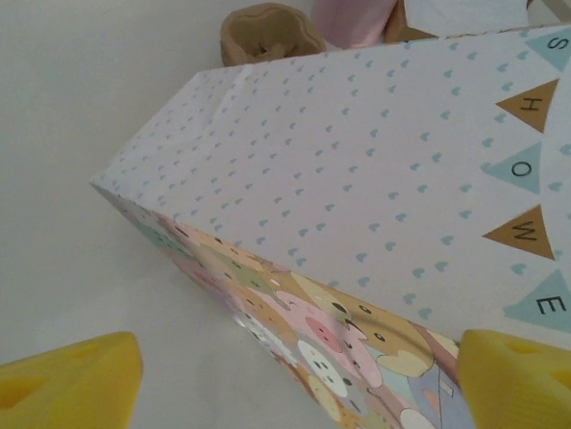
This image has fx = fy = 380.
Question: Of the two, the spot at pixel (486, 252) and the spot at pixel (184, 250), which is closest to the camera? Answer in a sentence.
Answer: The spot at pixel (486, 252) sits closer.

